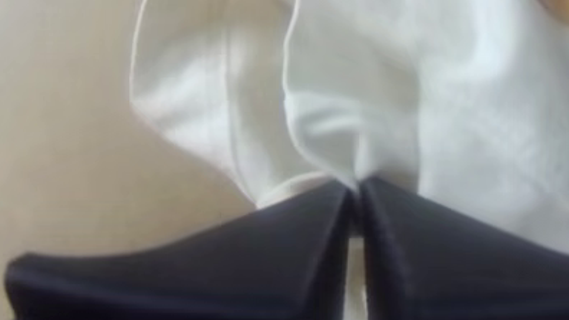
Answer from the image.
Query: Tell me how far into the scene the spot at [266, 71] sits, measured from the camera. Answer in millimetres. No need to be exact. Return JSON.
Result: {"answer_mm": 144}
Query: Work out how far the spot at [456, 30] is from the camera's viewpoint. Answer in millimetres. No need to be exact. Return JSON.
Result: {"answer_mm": 117}
Query: Work out how far the spot at [125, 218] is from the camera's viewpoint. Answer in millimetres. No need to be exact. Return JSON.
Result: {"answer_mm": 159}
Query: Pick the farther one: the spot at [349, 49] or the spot at [230, 237]. Return JSON.
Result: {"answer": "spot at [349, 49]"}
Query: What's the camera's distance to the spot at [148, 135] in millimetres? No need to be exact. Return JSON.
Result: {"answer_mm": 159}
